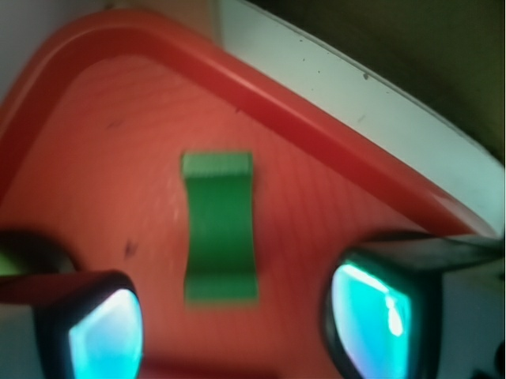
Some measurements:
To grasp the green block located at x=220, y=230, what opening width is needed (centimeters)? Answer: 3.1 cm
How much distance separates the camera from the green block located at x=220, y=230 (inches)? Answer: 5.0 in
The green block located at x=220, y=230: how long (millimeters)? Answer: 73 mm
